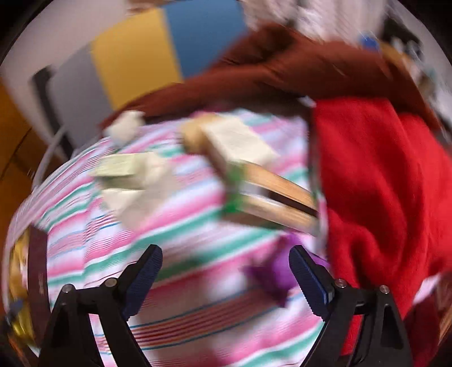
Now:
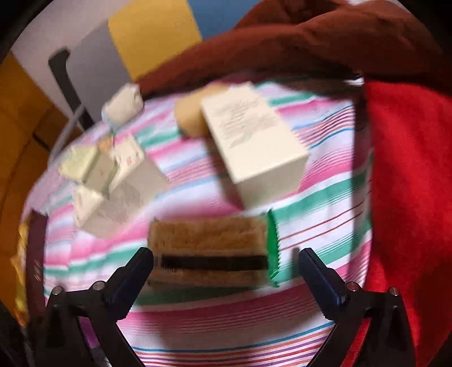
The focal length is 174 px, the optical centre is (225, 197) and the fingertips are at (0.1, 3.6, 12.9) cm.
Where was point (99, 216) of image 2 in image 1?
[133, 207]
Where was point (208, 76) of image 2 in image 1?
[197, 105]
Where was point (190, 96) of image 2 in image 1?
[184, 121]
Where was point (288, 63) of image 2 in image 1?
[258, 93]
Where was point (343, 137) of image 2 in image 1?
[298, 144]
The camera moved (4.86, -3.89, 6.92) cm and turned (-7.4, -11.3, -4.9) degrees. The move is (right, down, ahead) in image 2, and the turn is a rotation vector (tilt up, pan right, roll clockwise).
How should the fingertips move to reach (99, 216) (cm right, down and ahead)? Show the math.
Match in image 1: (133, 207)
Lens distortion: too large to triangulate
Estimated depth: about 14.0 cm
Right of the camera: about -12.6 cm
Down from the camera: about 2.0 cm
Offset = (right, down, depth) - fingertips = (-12.6, 2.0, 14.0) - (0.1, 3.6, 12.9) = (-12.7, -1.6, 1.1) cm
Between the fingers? no
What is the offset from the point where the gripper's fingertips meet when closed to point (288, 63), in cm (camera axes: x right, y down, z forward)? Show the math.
Match in image 1: (258, 93)
Lens distortion: too large to triangulate
Estimated depth: about 16.0 cm
Right of the camera: about 8.1 cm
Down from the camera: about -17.1 cm
Offset = (right, down, depth) - fingertips = (8.1, -17.1, 16.0) - (0.1, 3.6, 12.9) = (8.0, -20.7, 3.1) cm
Between the fingers? no
